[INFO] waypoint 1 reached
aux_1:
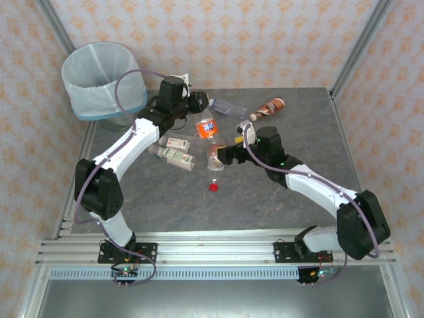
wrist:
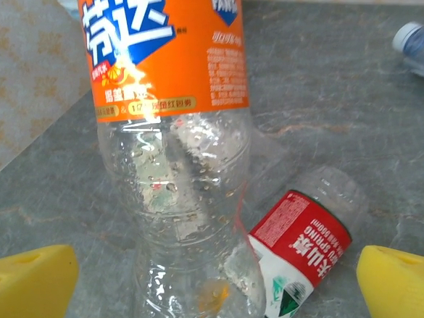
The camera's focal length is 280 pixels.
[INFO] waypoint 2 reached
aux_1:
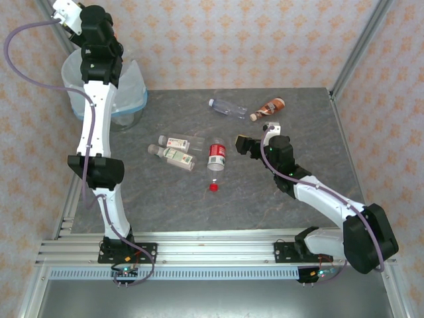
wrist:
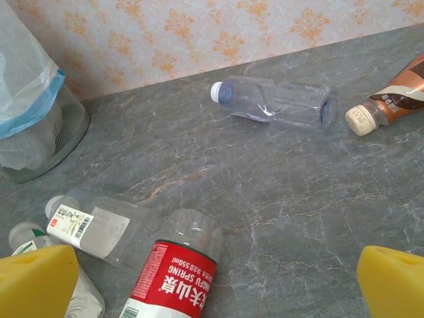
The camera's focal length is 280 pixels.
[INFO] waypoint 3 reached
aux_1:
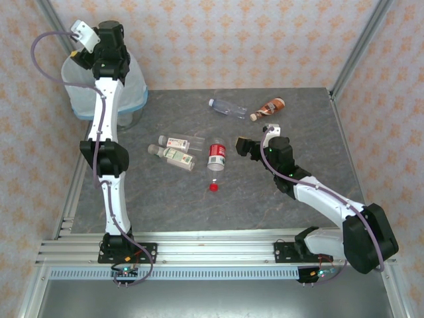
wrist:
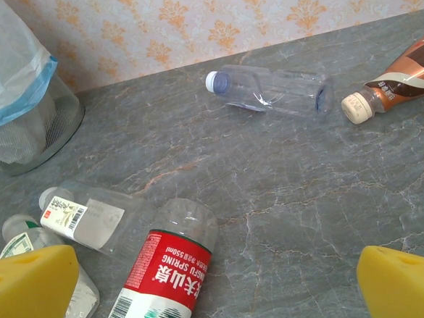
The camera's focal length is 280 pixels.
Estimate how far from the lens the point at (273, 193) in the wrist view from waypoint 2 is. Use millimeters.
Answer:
Looks like 317 millimeters.
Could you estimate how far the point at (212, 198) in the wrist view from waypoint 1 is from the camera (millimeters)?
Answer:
Its depth is about 114 millimeters.
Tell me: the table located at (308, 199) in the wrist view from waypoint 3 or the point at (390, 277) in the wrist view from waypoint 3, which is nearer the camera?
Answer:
The point at (390, 277) in the wrist view from waypoint 3 is closest.
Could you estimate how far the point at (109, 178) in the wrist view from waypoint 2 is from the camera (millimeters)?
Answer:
About 461 millimeters.
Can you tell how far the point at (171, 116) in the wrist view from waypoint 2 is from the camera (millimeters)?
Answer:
500 millimeters or so.
